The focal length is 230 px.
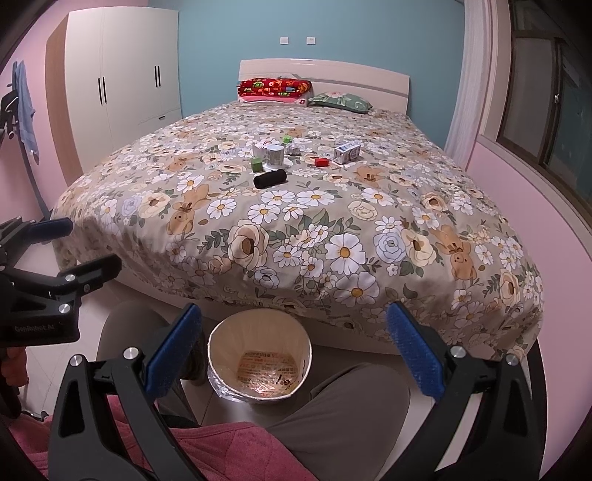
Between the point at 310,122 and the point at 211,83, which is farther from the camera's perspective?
the point at 211,83

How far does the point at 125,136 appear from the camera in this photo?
5.359ft

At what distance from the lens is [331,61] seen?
5.576ft

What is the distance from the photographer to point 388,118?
5.222ft

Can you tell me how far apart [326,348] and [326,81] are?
2.267 meters

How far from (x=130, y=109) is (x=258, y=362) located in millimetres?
2492

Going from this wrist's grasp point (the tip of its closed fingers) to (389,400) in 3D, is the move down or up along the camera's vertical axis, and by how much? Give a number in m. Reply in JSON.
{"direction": "down", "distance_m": 0.202}

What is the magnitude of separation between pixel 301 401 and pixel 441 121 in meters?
2.623

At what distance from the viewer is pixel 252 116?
1.346m

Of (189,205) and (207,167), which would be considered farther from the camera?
(207,167)

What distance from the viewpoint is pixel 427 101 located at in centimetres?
168.8

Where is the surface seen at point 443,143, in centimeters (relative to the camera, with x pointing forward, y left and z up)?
(189.5, -162.0, 107.7)

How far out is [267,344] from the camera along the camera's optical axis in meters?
0.688

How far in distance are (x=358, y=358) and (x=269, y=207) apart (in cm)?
63.2

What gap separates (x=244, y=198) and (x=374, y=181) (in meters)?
0.366

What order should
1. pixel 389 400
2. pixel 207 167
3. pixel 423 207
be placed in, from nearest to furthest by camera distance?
pixel 389 400 < pixel 423 207 < pixel 207 167

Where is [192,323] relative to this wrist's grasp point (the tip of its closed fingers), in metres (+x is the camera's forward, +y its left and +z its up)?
(-0.028, 0.052, -0.004)

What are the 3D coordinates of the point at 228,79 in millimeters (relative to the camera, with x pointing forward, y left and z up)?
(2023, 741, 1864)

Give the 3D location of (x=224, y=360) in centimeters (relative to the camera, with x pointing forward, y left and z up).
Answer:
(55.2, 19.2, -32.5)

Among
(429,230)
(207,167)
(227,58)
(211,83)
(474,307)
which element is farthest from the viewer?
(211,83)

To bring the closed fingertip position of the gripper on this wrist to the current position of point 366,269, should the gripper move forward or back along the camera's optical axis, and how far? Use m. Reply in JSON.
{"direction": "forward", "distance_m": 0.252}

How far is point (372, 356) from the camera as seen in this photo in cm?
73.2

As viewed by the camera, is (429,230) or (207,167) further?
(207,167)

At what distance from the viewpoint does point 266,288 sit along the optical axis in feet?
1.428

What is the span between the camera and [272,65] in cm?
183.1

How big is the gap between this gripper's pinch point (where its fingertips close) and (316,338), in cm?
65.7

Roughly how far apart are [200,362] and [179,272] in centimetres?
35.5
